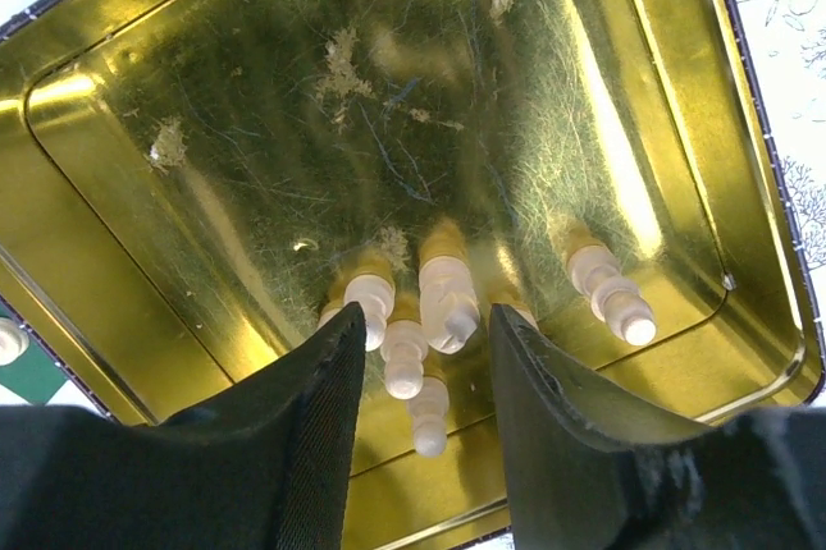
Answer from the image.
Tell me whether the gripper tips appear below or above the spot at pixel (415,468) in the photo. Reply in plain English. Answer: In the photo, the gripper tips are above the spot at pixel (415,468).
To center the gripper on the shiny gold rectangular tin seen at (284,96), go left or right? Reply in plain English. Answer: The shiny gold rectangular tin seen at (284,96) lies to the gripper's left.
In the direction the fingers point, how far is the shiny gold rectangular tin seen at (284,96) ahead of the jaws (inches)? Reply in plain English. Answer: Counting only the direction the gripper points, the shiny gold rectangular tin seen at (284,96) is ahead of the jaw tips by 2 inches.
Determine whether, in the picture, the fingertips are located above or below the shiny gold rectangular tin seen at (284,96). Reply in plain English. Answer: The fingertips appear below the shiny gold rectangular tin seen at (284,96) in the picture.
